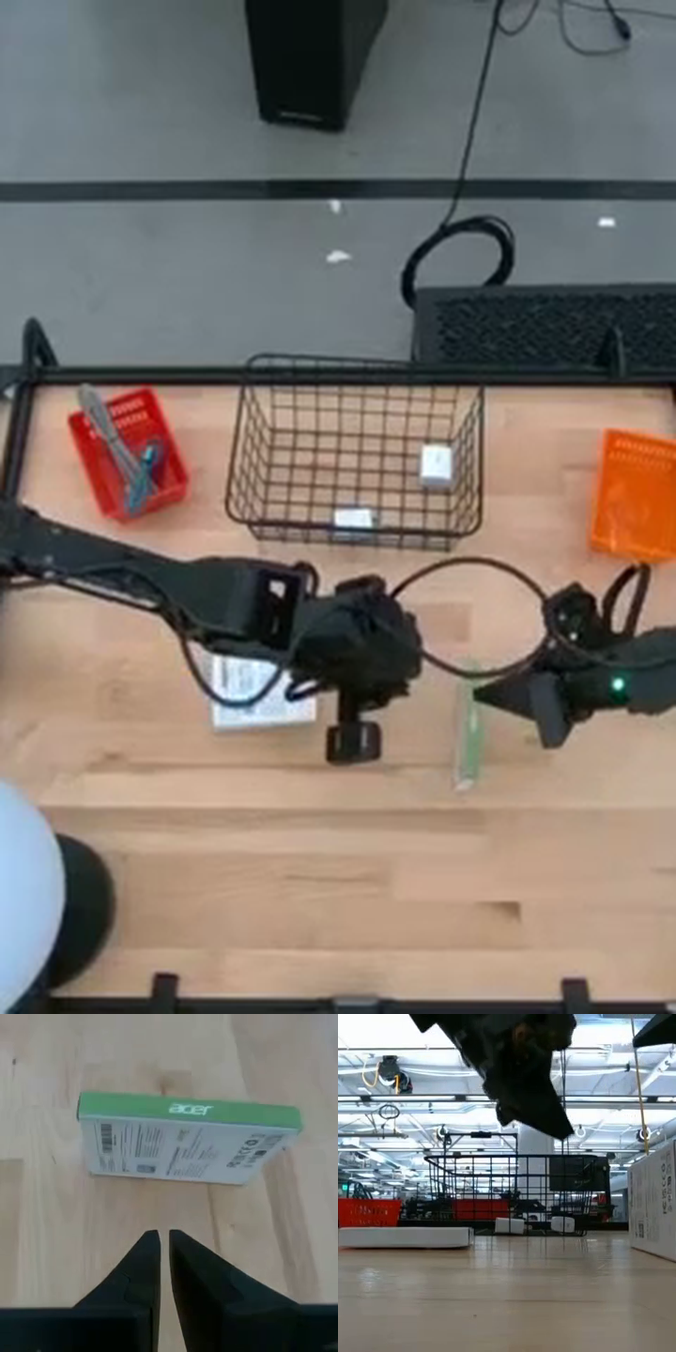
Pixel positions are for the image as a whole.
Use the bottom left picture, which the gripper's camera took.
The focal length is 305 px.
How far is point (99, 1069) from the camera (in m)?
0.255
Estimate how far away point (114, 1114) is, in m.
0.147
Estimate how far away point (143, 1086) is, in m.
0.252
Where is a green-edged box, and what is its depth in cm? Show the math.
Position in the image: (186, 1140)
Edges: (81, 1131), (284, 1146)
Size in the image = √((284 − 81)² + (1146 − 1131)²) = 204 px
Actual size ≈ 10.9 cm
Depth = focal length × actual size / size in the image = 305 × 10.9 / 204 = 16.3 cm
